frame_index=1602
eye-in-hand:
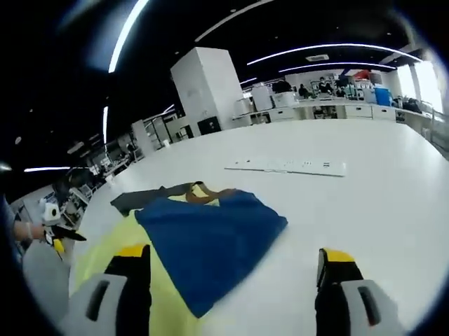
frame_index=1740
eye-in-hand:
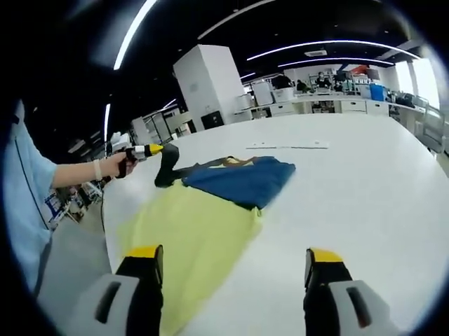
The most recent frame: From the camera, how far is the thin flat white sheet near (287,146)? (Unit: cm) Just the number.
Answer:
43.9
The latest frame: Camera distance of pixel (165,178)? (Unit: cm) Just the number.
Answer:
50.1
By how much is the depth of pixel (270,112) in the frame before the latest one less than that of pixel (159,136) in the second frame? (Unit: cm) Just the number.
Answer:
354.7
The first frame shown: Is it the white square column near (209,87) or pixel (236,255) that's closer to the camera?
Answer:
pixel (236,255)
